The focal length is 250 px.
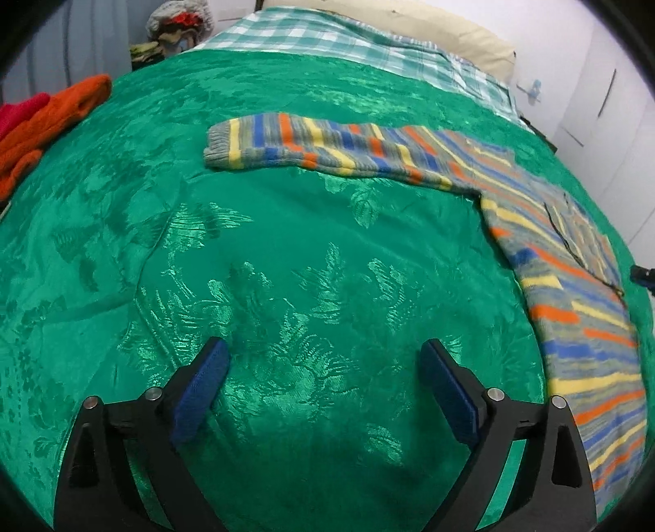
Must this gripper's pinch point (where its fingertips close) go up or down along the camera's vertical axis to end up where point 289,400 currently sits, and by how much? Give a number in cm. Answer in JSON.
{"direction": "down", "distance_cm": 1.9}

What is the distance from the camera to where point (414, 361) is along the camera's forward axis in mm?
109

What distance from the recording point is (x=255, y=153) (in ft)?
0.570

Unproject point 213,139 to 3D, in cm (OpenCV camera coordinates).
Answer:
(-10.0, -11.8, 19.0)

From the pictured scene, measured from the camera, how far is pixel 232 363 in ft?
0.322

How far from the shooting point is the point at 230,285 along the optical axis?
11.7 centimetres

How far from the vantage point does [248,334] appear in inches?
4.16

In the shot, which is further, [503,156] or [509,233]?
[503,156]

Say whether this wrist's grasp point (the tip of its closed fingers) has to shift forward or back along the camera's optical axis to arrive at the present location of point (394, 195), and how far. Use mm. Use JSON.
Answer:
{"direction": "forward", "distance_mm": 50}

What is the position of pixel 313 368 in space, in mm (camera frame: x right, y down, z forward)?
(-4, 42, 102)

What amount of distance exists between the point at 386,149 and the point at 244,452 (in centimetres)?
26.0

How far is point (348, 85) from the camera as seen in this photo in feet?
1.282

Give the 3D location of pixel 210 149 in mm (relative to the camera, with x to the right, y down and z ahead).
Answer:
(-95, -101, 178)

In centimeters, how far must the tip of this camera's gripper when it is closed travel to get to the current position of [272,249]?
5.3

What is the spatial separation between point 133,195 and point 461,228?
0.832 feet

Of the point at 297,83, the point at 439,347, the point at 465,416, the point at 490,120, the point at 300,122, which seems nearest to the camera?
the point at 465,416

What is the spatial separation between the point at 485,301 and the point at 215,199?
0.186m

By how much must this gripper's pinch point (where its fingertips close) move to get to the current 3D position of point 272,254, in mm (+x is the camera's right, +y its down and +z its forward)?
(-27, -43, 1)

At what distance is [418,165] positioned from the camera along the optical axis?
0.723ft

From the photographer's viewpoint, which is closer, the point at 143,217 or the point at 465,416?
the point at 465,416

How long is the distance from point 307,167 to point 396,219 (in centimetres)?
7.9

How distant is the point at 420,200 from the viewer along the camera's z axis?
18.4 centimetres

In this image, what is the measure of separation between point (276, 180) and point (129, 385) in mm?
156

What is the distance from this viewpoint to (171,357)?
0.305ft

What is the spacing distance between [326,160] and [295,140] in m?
0.049

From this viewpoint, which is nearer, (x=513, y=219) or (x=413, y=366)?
(x=413, y=366)

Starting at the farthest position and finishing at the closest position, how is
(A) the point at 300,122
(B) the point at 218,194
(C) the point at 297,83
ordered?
(C) the point at 297,83, (A) the point at 300,122, (B) the point at 218,194
